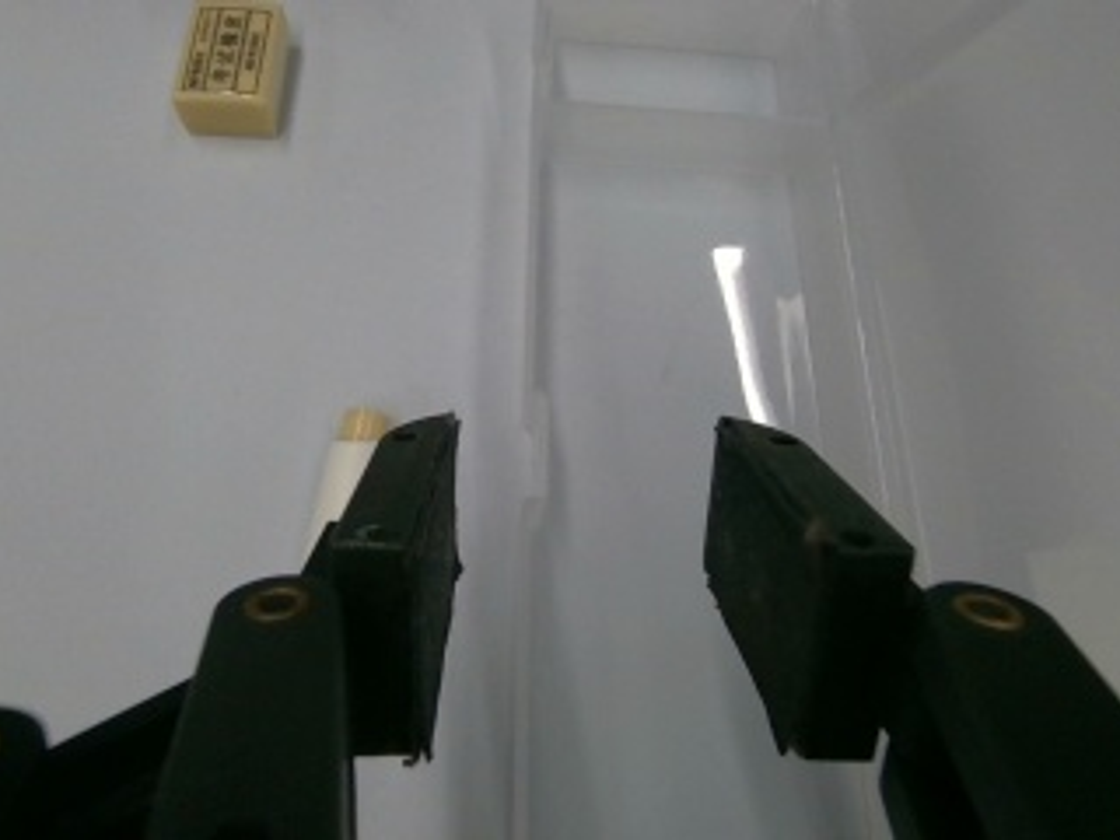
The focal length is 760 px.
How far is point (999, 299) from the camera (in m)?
0.188
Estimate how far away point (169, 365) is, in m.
0.170
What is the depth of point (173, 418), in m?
0.165
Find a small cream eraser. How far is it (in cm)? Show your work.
Pixel: (229, 78)
Endpoints: (183, 61), (284, 73)
Size in pixels = sqrt((284 - 183)^2 + (73 - 61)^2) = 102 px
Physical size ≈ 2.4 cm
Distance from the camera = focal length * physical size / size in pixels = 760 * 2.4 / 102 = 17.9 cm
